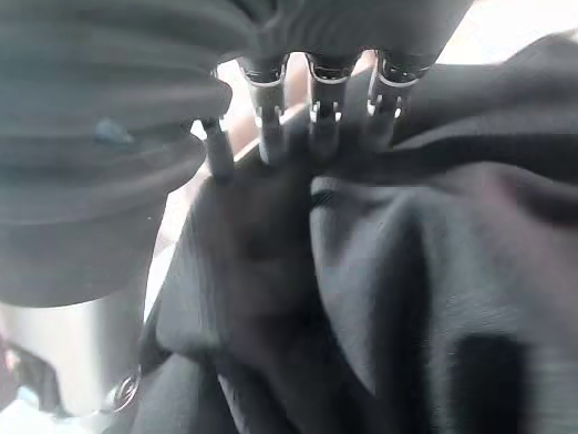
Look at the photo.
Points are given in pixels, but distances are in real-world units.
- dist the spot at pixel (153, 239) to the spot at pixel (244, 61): 5.5 cm
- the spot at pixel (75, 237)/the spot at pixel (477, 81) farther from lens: the spot at pixel (477, 81)
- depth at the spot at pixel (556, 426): 7.7 cm
